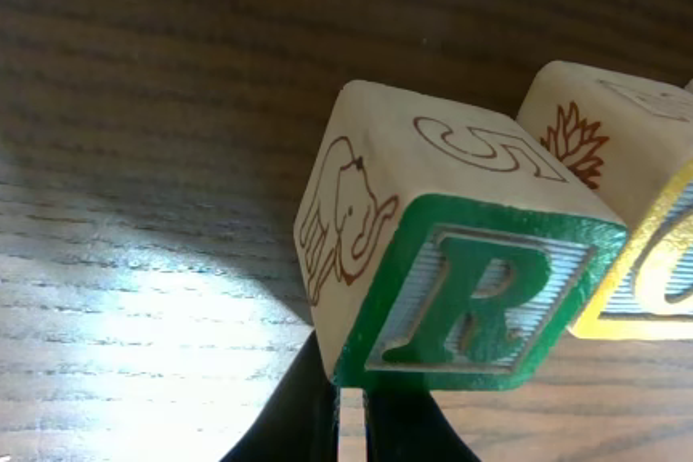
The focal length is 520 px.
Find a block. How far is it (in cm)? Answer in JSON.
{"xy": [459, 243], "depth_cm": 5.7}
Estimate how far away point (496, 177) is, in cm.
6.1
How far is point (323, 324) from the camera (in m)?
0.068
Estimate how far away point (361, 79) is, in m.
0.076
